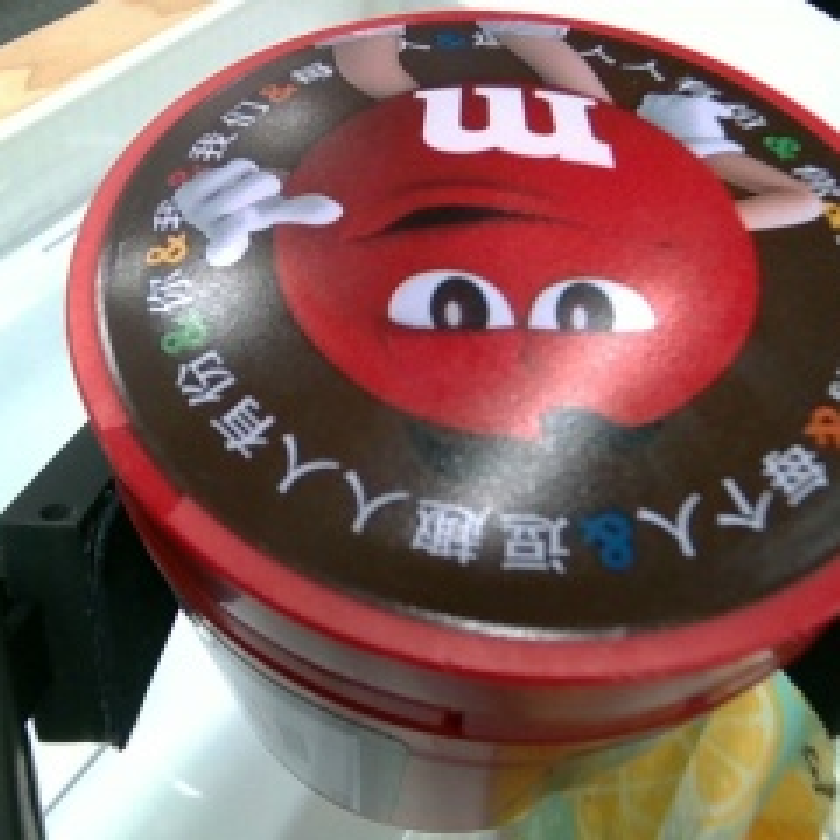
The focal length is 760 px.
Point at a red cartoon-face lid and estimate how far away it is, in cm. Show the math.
Position in the image: (523, 288)
Edge pixels: (281, 260), (754, 260)
Span in pixels = 754 - 281 = 473 px
Actual span: about 4.0 cm
Distance from the camera = focal length * actual span / span in pixels = 760 * 4.0 / 473 = 6.4 cm
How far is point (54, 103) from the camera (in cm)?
22.3
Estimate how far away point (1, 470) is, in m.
0.202
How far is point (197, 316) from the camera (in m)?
0.060
